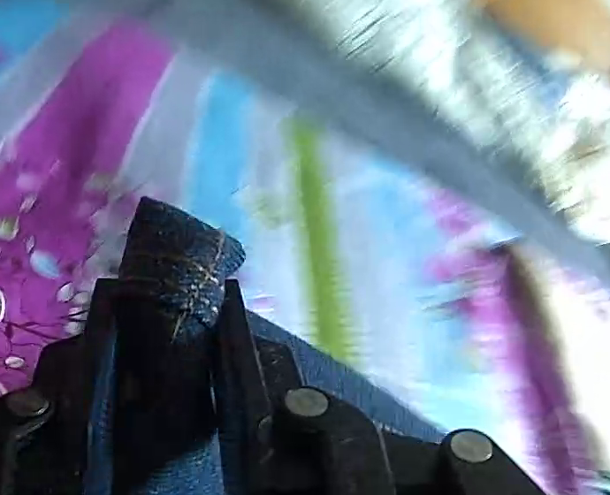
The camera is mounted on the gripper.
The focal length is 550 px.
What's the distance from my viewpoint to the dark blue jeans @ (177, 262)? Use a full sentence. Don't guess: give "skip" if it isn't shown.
The estimated depth of the dark blue jeans @ (177, 262) from the camera is 12.3cm.
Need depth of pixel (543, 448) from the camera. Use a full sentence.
The distance from the camera to pixel (543, 448) is 36.7cm.
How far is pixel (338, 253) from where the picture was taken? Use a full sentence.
Relative to the camera, pixel (338, 253) sits at a depth of 38.8cm.
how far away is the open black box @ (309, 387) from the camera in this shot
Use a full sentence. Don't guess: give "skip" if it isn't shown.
skip
